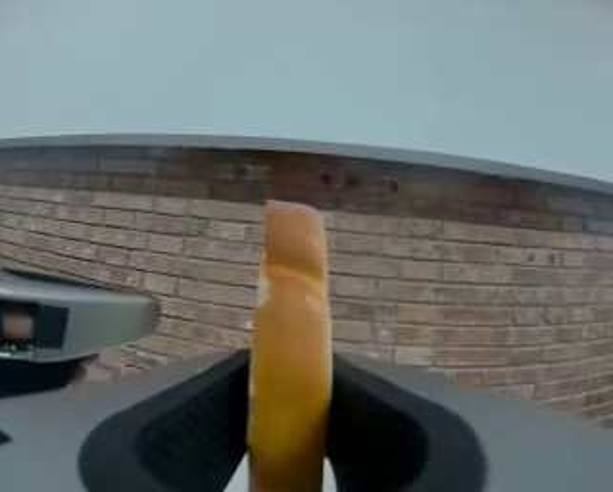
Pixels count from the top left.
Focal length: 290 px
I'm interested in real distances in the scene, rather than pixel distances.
Q: Give an estimate of the distance between the spot at (456,231) and the spot at (429,123).
A: 306 millimetres
Q: What depth does the camera see the spot at (515,102) at?
A: 637 millimetres
Q: What's the camera depth reading for the spot at (152,258)?
A: 782 millimetres
Q: From where the camera stands, is the spot at (456,231) or the spot at (256,118) closer?
A: the spot at (256,118)
Q: What is the true 3D distance from the spot at (314,4) to the spot at (152,258)?
A: 863 millimetres
Q: How much distance separates the camera from the spot at (314,4)?
A: 657 millimetres
